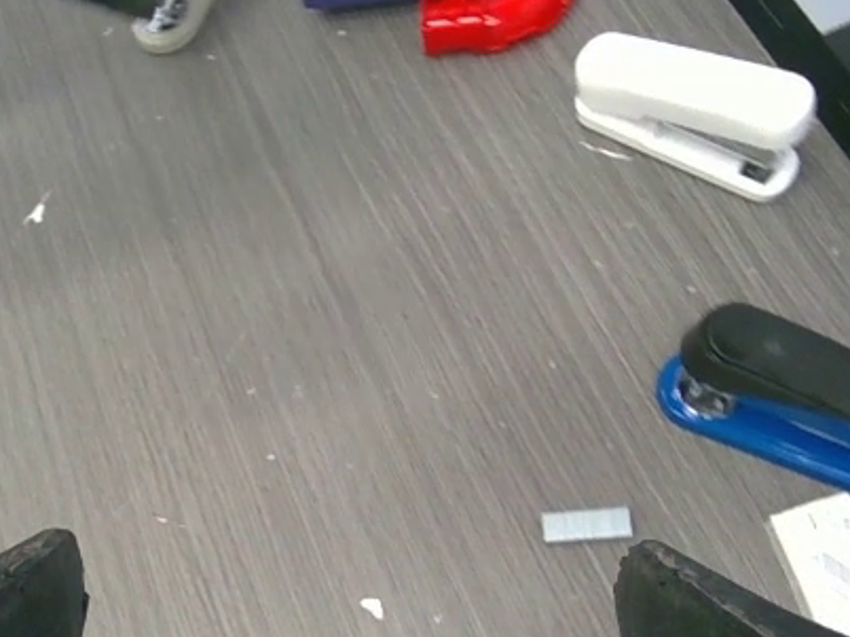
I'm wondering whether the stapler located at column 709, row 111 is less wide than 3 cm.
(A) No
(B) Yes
A
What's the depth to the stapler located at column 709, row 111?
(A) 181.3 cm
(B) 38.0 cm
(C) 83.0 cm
B
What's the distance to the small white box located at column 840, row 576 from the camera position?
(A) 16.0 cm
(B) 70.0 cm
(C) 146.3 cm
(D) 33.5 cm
D
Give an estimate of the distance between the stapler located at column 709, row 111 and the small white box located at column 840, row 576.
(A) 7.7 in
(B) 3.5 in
A
